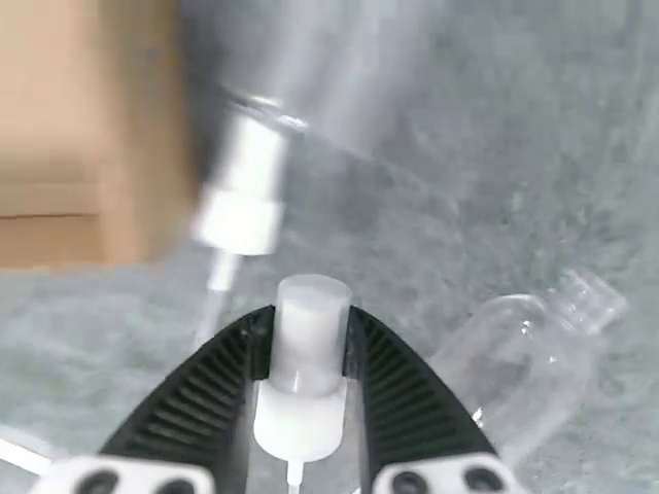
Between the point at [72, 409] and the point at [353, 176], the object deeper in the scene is the point at [72, 409].
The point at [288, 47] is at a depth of 14.7 cm.
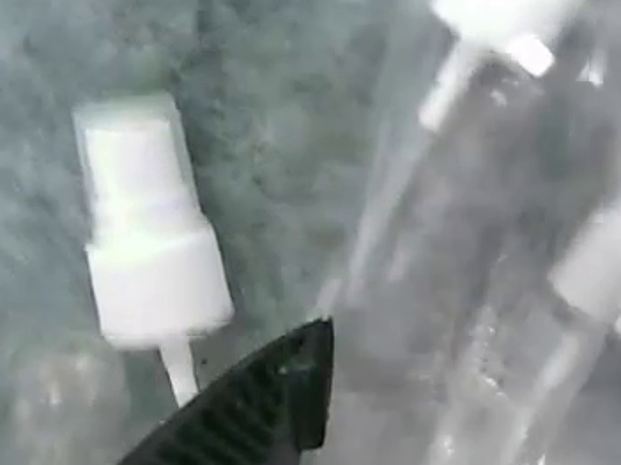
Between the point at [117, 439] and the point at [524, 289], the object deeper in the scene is the point at [117, 439].
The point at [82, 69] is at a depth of 16.9 cm.
